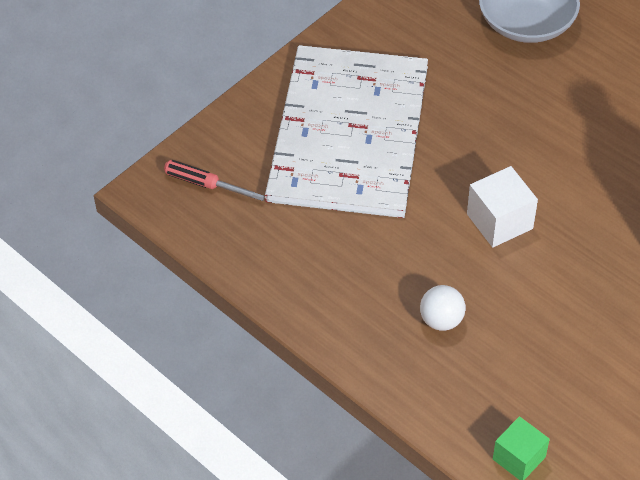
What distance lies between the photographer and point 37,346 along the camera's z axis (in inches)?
29.83

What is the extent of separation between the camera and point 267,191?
146.1 cm

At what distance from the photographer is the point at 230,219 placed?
1457 mm

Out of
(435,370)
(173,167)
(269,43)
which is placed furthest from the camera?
(269,43)

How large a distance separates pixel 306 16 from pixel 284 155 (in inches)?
51.49

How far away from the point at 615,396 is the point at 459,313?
0.495 feet

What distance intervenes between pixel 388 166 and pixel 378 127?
0.049 meters

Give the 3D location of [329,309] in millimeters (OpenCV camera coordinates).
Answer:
(9, 62, 1396)

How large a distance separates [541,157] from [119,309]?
1.053 metres

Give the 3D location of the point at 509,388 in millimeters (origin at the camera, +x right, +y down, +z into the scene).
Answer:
(163, 128, 1346)

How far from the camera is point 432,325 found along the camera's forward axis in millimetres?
1363

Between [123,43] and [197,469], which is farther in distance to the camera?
[123,43]

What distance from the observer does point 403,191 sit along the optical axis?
145.9 cm

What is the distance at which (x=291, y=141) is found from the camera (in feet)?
4.911

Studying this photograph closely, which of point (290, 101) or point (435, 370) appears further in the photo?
point (290, 101)

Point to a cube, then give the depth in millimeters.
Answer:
(501, 206), 1406 millimeters

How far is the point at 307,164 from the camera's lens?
4.855 ft

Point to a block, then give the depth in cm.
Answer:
(520,448), 127.5 cm

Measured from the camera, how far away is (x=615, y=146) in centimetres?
150.3
